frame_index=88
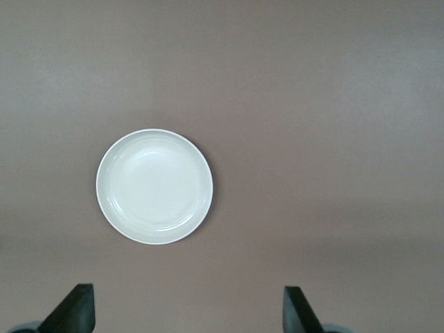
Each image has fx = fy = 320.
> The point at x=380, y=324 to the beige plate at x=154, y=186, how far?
19.3 inches.
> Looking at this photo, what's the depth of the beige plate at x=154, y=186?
22.2 inches.
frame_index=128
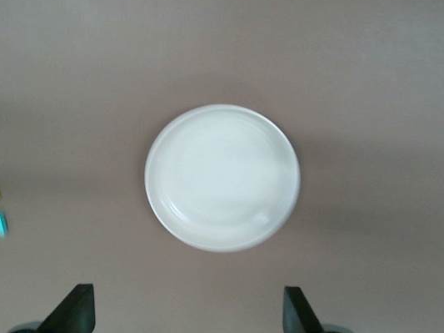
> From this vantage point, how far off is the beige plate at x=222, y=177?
17.2 inches.
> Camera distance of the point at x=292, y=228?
18.3 inches.
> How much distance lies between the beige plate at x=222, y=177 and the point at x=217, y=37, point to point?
6.9 inches.
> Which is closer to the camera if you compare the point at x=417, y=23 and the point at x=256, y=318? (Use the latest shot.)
The point at x=417, y=23.
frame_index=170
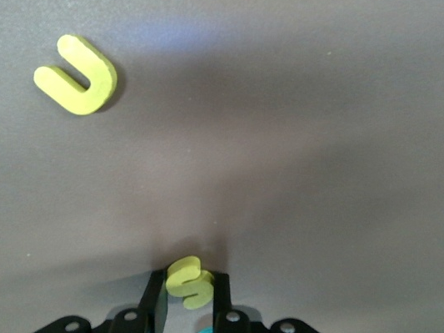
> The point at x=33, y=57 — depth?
4.7 inches.
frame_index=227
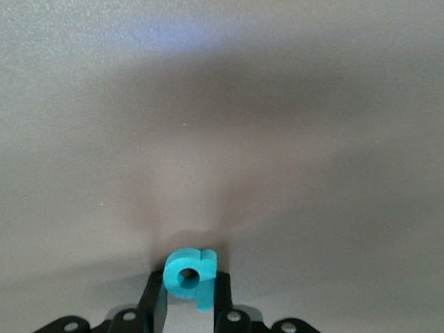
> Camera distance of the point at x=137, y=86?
4.9 inches.
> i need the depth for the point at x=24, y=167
5.2 inches.
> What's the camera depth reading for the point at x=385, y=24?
4.8 inches.
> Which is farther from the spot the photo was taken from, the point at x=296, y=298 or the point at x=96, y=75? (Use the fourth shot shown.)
The point at x=296, y=298.
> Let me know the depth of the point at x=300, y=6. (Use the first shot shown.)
21.0 inches.
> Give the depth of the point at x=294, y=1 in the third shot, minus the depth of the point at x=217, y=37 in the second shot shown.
-10.6 inches.
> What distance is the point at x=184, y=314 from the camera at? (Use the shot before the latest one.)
6.5 inches.
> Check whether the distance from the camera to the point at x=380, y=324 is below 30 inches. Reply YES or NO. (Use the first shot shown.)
YES.
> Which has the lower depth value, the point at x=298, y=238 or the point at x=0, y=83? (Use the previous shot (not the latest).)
The point at x=0, y=83.
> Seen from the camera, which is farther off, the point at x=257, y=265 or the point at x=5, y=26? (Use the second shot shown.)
The point at x=257, y=265.
